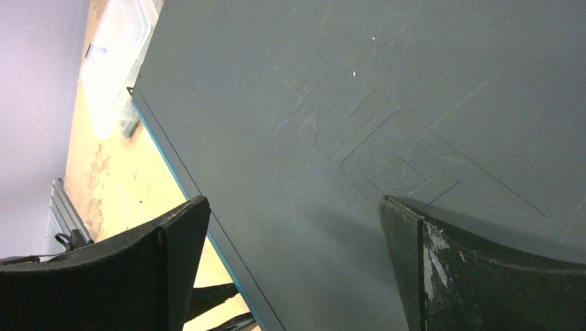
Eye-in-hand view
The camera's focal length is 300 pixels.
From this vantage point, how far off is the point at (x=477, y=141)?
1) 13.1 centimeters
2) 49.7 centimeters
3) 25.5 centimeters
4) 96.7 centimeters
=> 1)
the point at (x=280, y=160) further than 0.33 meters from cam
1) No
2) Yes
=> 1)
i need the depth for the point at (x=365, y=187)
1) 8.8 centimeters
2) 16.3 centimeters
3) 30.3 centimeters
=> 2)
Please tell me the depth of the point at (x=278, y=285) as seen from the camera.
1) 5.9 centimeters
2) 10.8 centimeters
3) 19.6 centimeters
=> 3)
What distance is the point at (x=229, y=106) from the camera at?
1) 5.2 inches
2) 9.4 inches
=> 2)
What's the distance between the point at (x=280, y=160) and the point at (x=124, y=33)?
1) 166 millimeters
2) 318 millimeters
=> 2)
